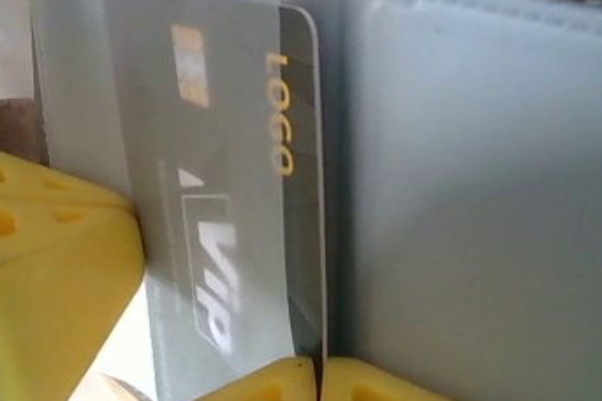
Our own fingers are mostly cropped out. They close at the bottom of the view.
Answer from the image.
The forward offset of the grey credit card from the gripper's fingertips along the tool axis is 2.0 cm.
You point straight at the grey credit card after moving 1.5 cm left and 3.9 cm up.
